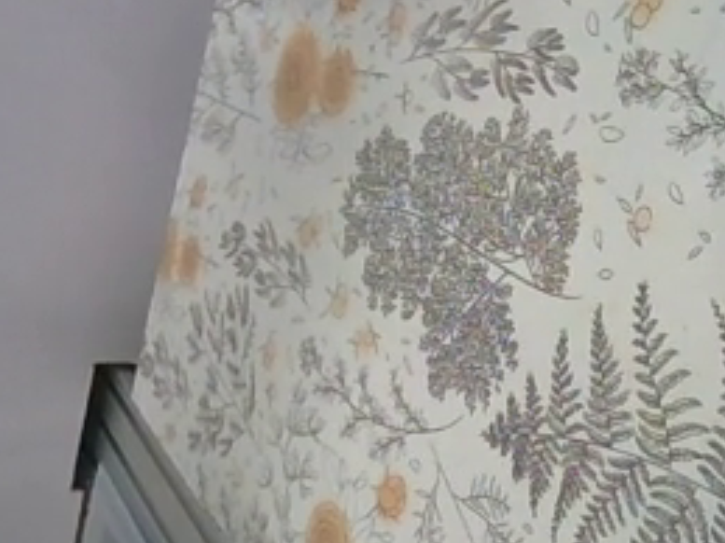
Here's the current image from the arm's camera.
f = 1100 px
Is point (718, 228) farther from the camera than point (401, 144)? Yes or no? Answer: no
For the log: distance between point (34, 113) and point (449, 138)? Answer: approximately 0.316 metres
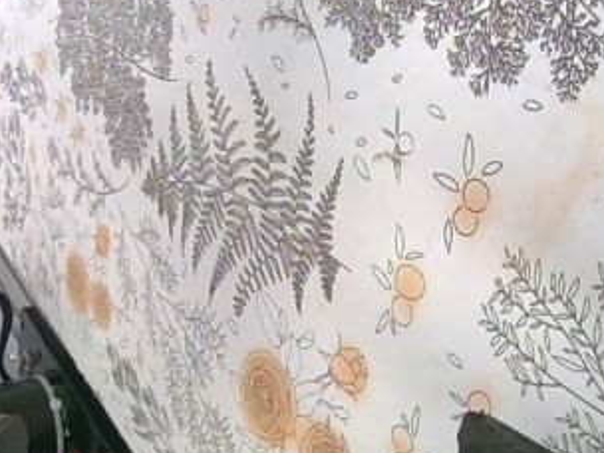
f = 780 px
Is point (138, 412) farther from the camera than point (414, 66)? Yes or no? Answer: yes
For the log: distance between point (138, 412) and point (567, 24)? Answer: approximately 0.309 metres
